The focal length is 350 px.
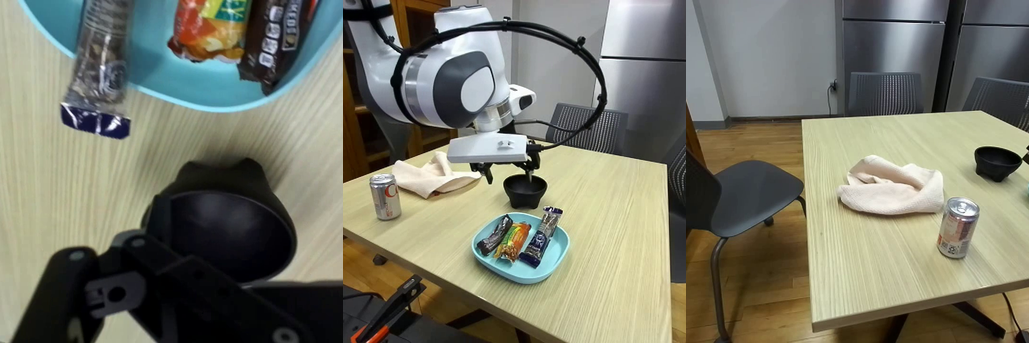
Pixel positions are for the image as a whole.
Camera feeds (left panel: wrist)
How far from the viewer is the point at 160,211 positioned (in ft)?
0.465

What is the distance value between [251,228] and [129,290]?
0.696 ft

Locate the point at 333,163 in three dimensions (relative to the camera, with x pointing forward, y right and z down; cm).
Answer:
(27.2, 13.1, -0.6)

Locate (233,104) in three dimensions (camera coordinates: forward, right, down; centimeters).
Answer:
(22.3, 4.0, -4.4)

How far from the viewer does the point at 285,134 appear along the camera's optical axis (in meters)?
0.263

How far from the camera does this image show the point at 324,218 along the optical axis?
31.5 centimetres

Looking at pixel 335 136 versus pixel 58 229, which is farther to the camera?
pixel 58 229

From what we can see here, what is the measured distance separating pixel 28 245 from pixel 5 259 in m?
0.061

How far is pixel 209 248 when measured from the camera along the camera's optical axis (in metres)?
0.320

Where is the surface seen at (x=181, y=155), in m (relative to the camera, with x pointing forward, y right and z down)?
(0.299, 0.009, -0.014)

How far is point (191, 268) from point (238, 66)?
0.157 metres

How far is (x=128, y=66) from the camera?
0.211m

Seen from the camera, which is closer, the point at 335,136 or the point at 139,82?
the point at 139,82

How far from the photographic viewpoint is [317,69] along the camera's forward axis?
0.735ft

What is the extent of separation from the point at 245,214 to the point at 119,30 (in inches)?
7.06

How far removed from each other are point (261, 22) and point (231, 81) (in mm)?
54

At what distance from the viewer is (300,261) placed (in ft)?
1.194

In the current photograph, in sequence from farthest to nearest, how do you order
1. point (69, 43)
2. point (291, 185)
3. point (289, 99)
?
1. point (291, 185)
2. point (289, 99)
3. point (69, 43)

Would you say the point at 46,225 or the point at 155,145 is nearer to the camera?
the point at 155,145

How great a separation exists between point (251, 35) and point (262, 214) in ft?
0.492

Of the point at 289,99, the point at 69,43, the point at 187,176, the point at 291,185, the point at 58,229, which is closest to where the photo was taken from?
the point at 69,43

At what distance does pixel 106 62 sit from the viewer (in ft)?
0.653

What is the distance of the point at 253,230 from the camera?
11.94 inches
